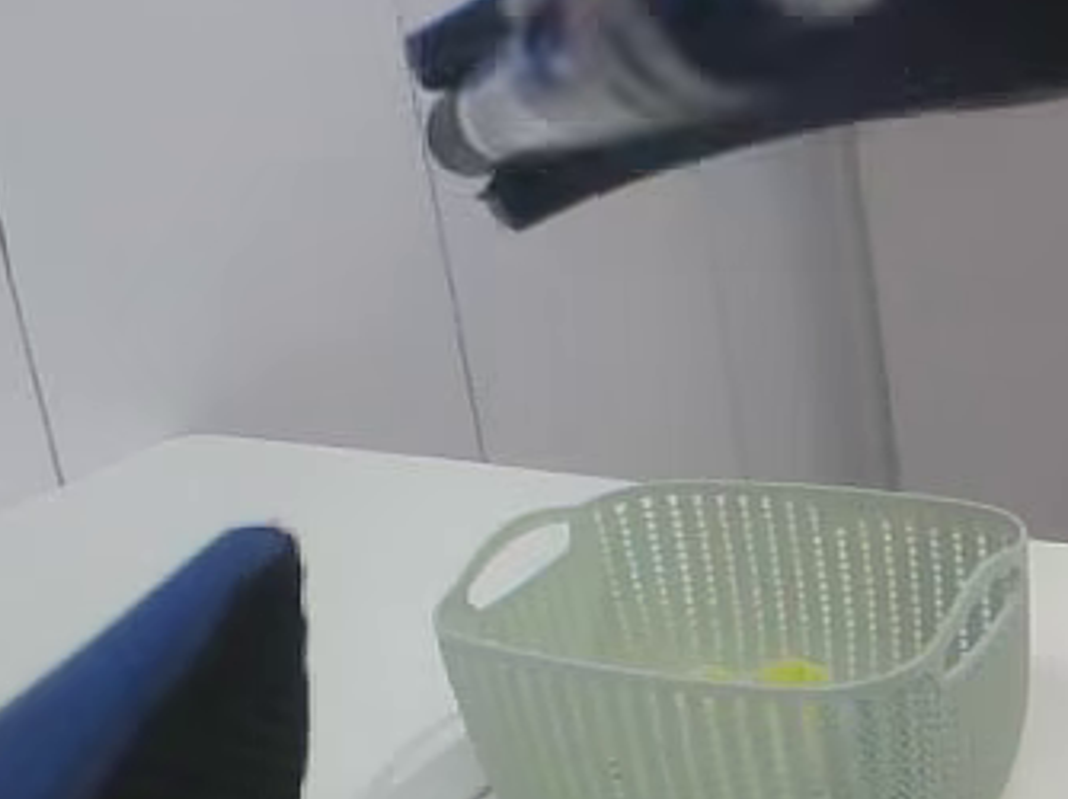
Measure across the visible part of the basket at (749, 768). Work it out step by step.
Real span ≈ 21.1 cm
Opposite edges: (447, 670), (1024, 718)
Span in the image = √((1024 - 447)² + (718 - 670)²) = 579 px
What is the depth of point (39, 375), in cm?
110.5
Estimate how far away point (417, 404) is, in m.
1.38
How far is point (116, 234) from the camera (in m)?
1.15
